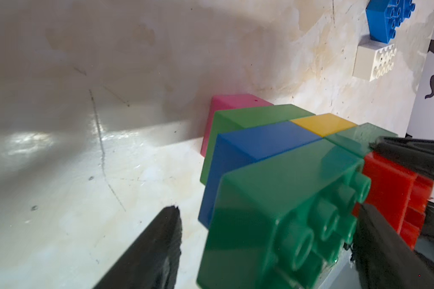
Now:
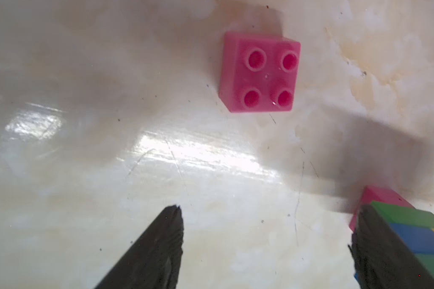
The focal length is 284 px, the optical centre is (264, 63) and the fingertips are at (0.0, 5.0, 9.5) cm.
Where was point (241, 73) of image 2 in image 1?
out of view
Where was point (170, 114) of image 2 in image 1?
out of view
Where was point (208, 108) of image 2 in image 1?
out of view
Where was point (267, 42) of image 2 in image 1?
out of view
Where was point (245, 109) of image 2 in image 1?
out of view
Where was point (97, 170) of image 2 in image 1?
out of view
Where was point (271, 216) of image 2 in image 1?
[54, 192]
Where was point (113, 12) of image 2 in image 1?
out of view
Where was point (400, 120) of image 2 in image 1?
[240, 3]
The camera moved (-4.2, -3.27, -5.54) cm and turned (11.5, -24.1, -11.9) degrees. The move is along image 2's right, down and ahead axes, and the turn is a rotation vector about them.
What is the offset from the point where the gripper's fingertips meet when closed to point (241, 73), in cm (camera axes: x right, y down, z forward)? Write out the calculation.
Same point in image 1: out of view, so can't triangulate
Depth by eye ≈ 11.9 cm
Right of the camera = (x − centre x) × depth / focal length = (241 − 264) × 11.9 / 284 = -1.0 cm
Down from the camera = (y − centre y) × depth / focal length = (73 − 63) × 11.9 / 284 = 0.4 cm
From the fingertips = (right, down, depth) − fingertips = (-1.0, 0.4, 11.9) − (0.0, 5.0, 9.5) = (-1.0, -4.6, 2.4) cm
Between the fingers? no
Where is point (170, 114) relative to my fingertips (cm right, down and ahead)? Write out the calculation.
Same point in image 1: out of view, so can't triangulate
Depth by eye ≈ 13.2 cm
Right of the camera ≈ -4.4 cm
Down from the camera ≈ 2.2 cm
From the fingertips = (right, down, depth) − fingertips = (-4.4, 2.2, 13.2) − (0.0, 5.0, 9.5) = (-4.4, -2.8, 3.7) cm
Between the fingers? no
